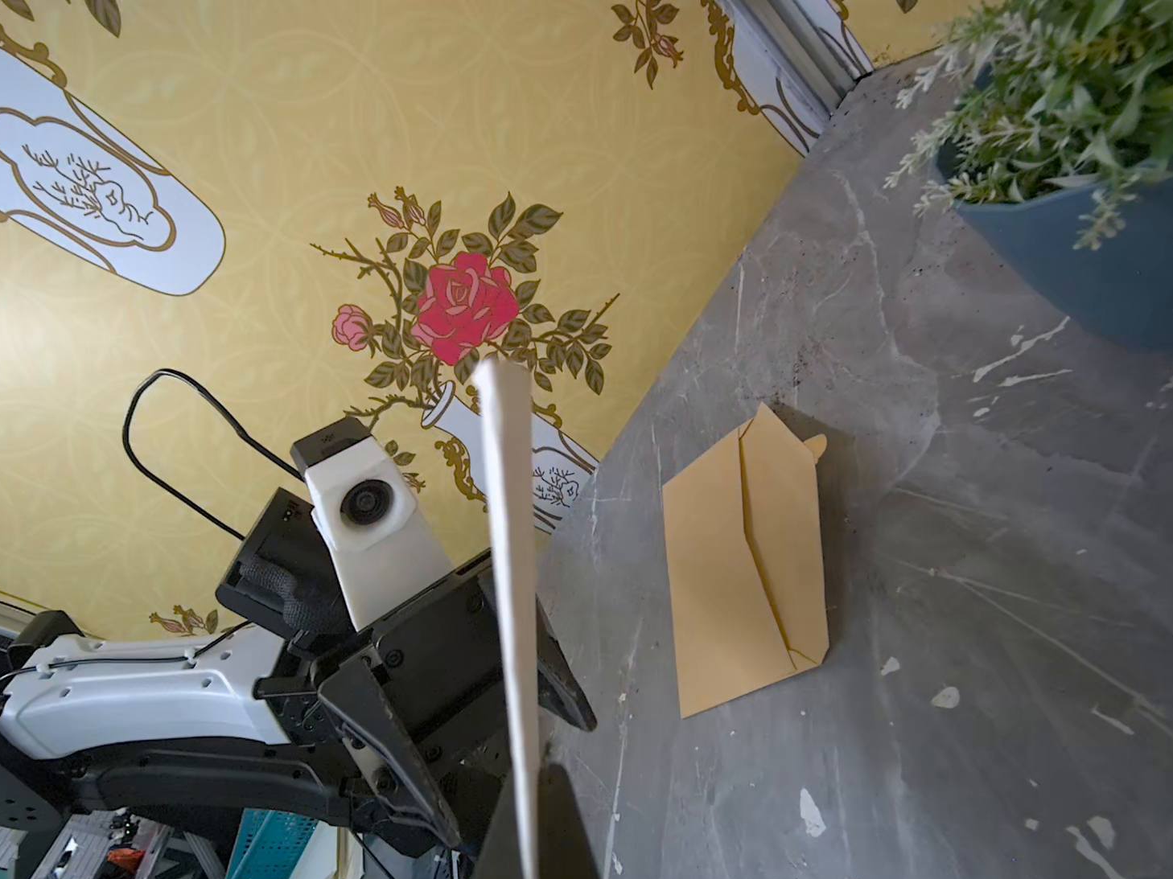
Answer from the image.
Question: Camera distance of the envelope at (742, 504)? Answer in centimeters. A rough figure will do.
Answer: The depth is 43 cm.

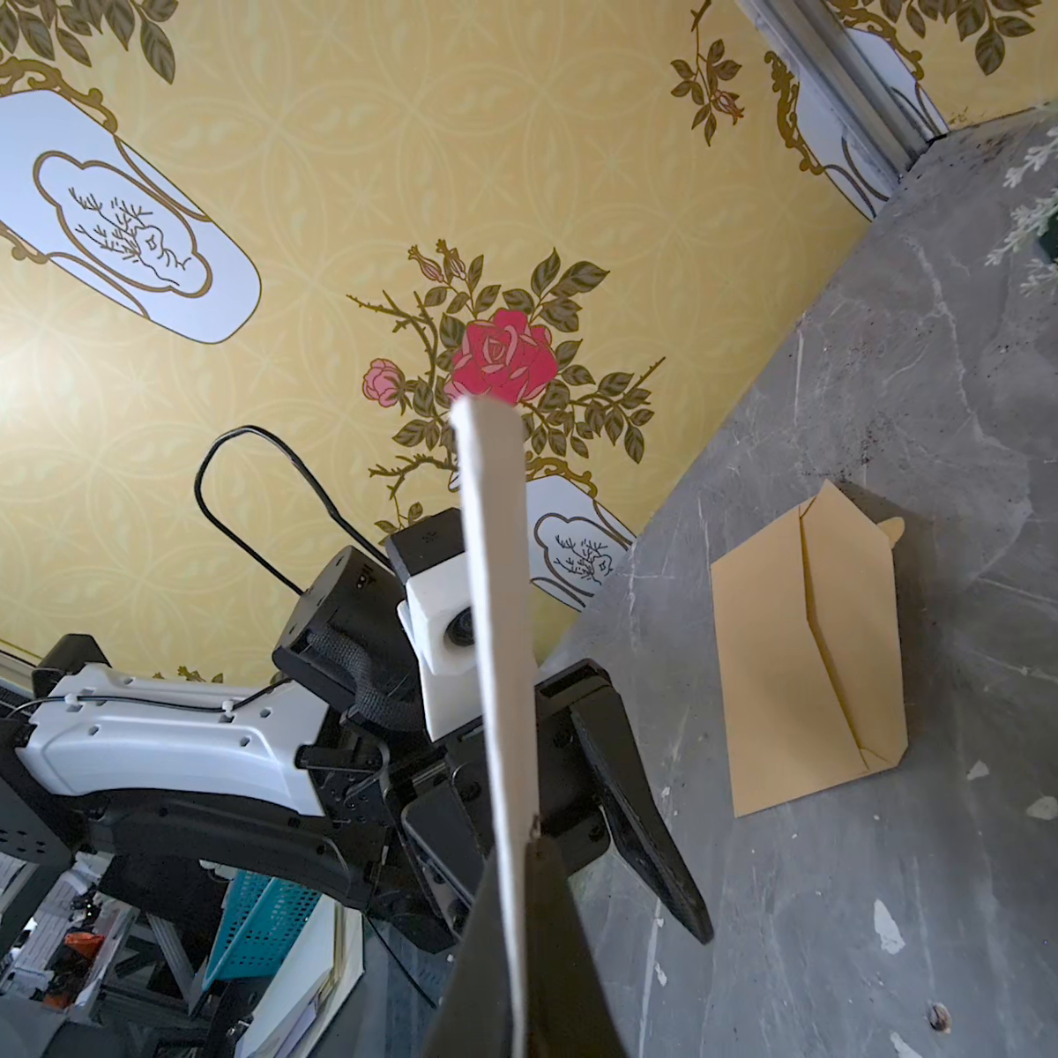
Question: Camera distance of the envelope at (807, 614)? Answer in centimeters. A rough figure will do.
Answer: The depth is 42 cm.

